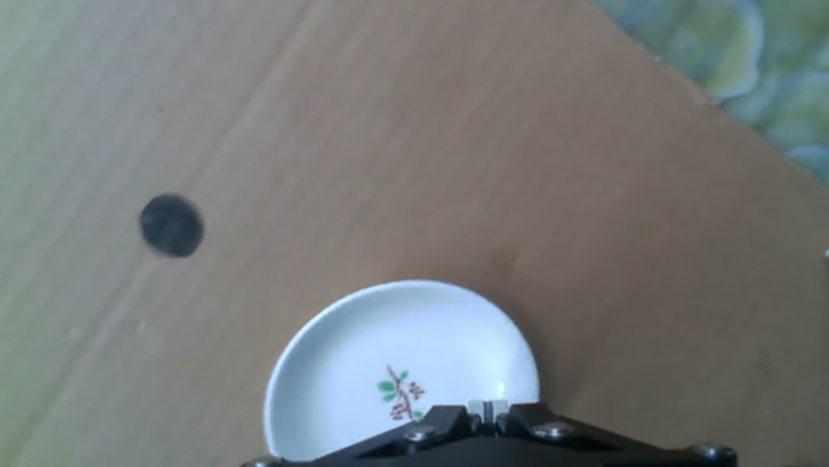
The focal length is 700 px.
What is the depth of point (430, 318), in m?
0.250
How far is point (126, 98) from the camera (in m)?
0.236
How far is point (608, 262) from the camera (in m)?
0.292
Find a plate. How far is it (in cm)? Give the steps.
Position in the image: (412, 347)
Endpoints: (267, 392), (515, 328)
Apparent size = √((515 - 267)² + (392 - 328)²) = 256 px
Actual size ≈ 8.6 cm
Depth = focal length · actual size / apparent size = 700 · 8.6 / 256 = 23.5 cm
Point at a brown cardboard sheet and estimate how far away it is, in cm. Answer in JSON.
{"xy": [409, 123], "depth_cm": 26.0}
